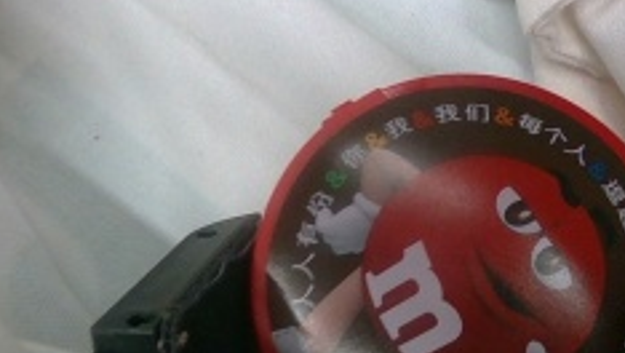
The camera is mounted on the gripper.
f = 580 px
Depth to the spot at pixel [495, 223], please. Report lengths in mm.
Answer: It's roughly 80 mm from the lens.
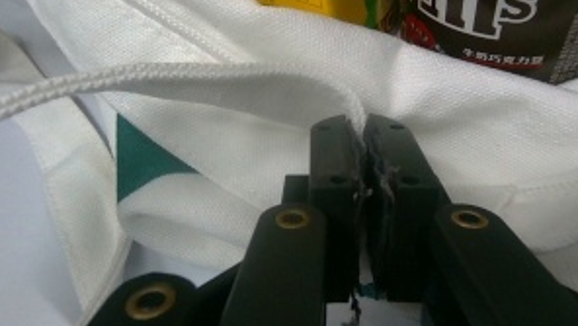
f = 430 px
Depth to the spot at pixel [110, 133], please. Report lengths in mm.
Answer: It's roughly 164 mm from the lens.
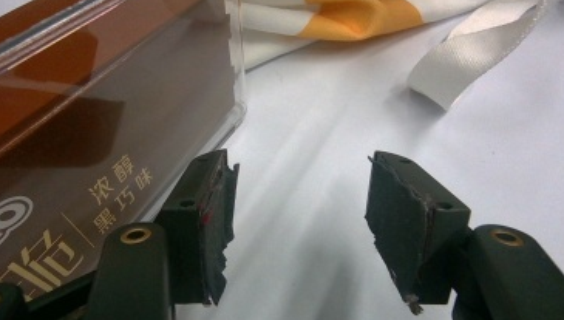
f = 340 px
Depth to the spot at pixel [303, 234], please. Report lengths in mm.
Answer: It's roughly 124 mm from the lens.
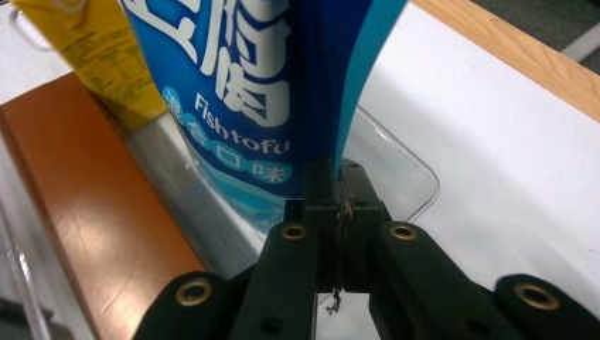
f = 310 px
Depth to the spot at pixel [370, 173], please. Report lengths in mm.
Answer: It's roughly 220 mm from the lens.
